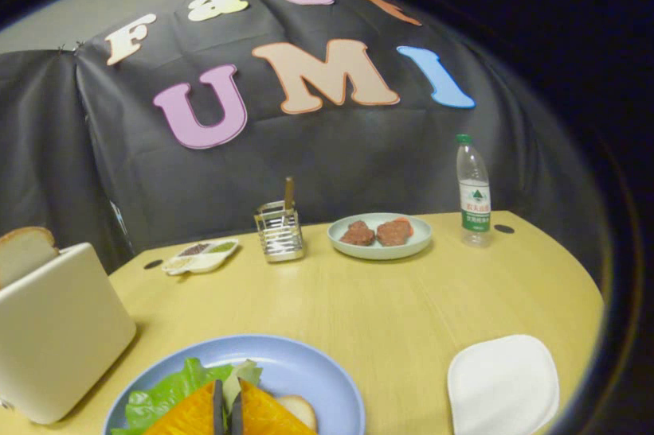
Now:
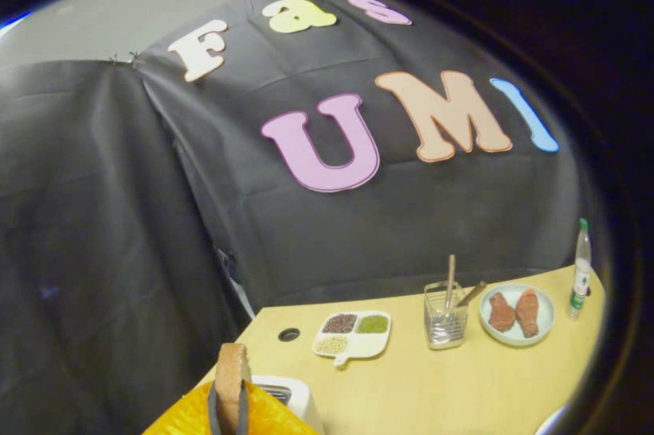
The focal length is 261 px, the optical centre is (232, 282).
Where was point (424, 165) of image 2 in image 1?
[292, 119]
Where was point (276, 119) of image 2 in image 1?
[166, 91]
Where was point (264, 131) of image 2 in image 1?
[155, 101]
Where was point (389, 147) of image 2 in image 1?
[258, 105]
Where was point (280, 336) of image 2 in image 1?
[145, 266]
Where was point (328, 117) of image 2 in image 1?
[207, 85]
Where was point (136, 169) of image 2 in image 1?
[46, 136]
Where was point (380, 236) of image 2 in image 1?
[246, 183]
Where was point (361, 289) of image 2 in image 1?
[227, 230]
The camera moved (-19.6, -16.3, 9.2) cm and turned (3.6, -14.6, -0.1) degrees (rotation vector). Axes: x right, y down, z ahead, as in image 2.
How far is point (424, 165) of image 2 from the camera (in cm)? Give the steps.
In image 1: (292, 119)
Lens distortion: too large to triangulate
Depth by eye ~ 50.5 cm
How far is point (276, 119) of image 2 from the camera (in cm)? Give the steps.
In image 1: (166, 91)
Lens distortion: too large to triangulate
Depth by eye ~ 67.1 cm
